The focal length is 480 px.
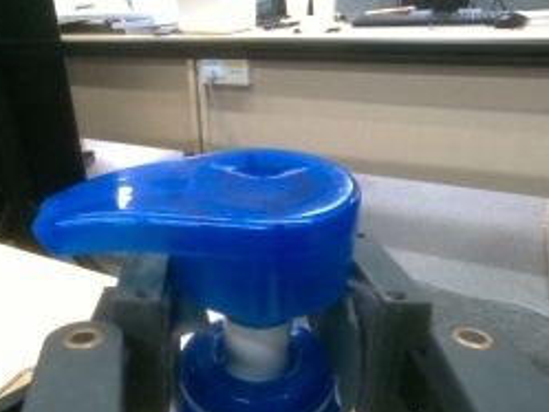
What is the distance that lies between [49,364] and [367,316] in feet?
0.162

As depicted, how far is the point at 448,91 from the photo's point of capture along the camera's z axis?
1298 millimetres

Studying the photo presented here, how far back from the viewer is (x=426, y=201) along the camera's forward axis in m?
2.022

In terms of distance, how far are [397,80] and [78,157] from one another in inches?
36.19

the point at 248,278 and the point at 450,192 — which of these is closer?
the point at 248,278

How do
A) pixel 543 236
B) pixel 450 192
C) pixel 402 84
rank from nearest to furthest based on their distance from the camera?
pixel 402 84, pixel 543 236, pixel 450 192

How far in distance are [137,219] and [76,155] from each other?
1.410m

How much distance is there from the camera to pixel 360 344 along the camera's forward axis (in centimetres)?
8.2

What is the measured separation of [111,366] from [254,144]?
156.9 centimetres

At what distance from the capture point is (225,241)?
0.236ft

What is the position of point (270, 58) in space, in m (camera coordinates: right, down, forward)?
(-0.013, -0.299, 0.994)

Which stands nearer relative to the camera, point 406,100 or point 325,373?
point 325,373

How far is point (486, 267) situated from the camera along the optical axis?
1617 mm

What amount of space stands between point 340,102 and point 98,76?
93.0 cm

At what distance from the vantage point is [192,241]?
73 mm

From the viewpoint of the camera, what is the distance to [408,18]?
150.1 centimetres

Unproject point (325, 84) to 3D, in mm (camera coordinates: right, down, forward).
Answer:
(138, -345, 1421)

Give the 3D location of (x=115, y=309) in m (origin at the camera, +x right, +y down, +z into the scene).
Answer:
(-0.024, 0.016, 0.070)

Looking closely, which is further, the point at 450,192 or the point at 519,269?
the point at 450,192

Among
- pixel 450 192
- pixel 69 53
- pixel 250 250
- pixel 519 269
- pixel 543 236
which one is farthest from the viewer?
pixel 450 192

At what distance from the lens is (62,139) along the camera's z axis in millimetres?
1332

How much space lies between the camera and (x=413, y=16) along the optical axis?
1.563m

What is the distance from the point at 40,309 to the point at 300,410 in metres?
0.477
